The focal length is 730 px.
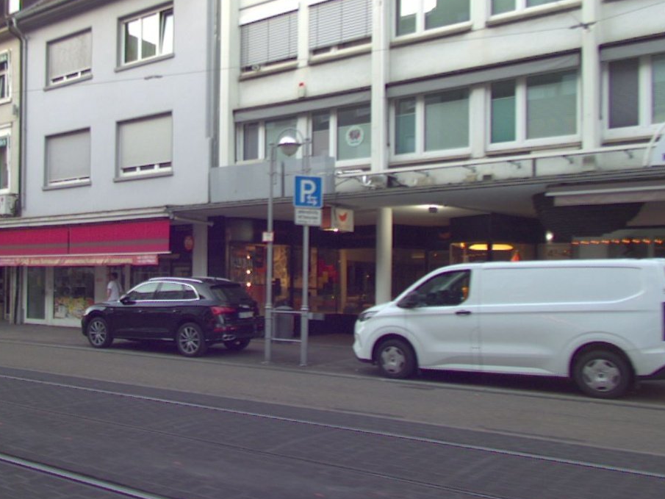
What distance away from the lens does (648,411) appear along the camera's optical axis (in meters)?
10.3

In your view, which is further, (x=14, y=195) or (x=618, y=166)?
(x=14, y=195)

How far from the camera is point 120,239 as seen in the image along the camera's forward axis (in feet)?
65.1

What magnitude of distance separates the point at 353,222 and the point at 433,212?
1.89m

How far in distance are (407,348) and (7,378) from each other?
6501mm

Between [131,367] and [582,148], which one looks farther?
[582,148]

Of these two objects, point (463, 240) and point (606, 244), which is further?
point (463, 240)

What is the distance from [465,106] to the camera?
17.5 meters

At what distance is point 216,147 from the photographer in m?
20.2

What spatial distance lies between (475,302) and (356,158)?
7.38 metres

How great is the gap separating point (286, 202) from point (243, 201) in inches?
50.1

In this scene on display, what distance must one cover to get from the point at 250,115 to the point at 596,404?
1208 centimetres

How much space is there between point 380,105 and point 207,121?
207 inches

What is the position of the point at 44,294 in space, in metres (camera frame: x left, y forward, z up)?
(9.64, 23.35, -1.47)

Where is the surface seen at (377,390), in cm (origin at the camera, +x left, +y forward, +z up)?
(-63, 1128, -205)

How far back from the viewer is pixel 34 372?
11.8 m

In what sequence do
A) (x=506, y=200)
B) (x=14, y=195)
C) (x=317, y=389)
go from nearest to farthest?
(x=317, y=389) < (x=506, y=200) < (x=14, y=195)

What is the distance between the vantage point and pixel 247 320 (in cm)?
1566

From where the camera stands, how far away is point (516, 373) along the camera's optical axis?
11889 mm

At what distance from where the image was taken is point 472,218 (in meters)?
19.6

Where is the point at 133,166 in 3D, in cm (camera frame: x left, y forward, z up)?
(609, 2195, 249)

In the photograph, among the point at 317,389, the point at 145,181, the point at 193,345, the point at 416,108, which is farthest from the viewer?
the point at 145,181

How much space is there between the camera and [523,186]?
14696 millimetres
